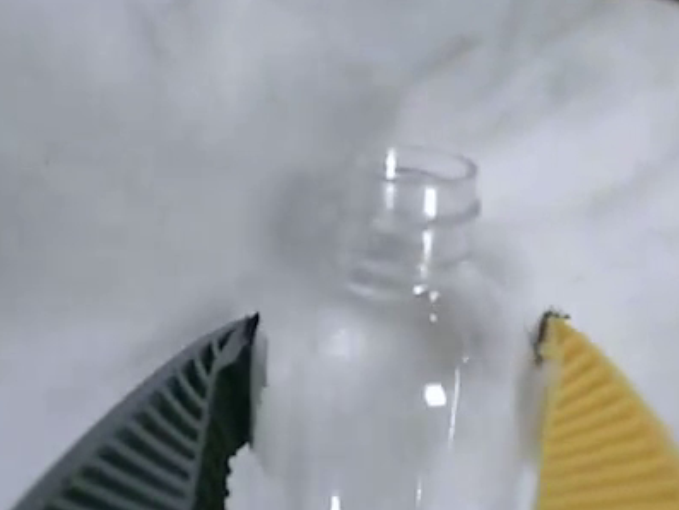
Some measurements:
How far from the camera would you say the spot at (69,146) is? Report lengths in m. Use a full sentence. Measured from the camera, the spot at (69,146) is 0.124 m away.
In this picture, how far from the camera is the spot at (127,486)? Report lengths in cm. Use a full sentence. The depth of the spot at (127,486) is 9.3 cm.
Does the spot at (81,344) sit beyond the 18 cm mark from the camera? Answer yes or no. no
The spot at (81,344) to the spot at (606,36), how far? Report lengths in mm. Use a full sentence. The Euclidean distance from the spot at (81,344) to the spot at (606,36) measures 102 mm.
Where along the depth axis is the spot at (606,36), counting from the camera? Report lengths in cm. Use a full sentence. Measured from the camera, the spot at (606,36) is 11.9 cm away.
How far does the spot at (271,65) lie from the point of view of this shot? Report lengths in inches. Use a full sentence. In camera coordinates, the spot at (271,65) has a depth of 4.7 in.
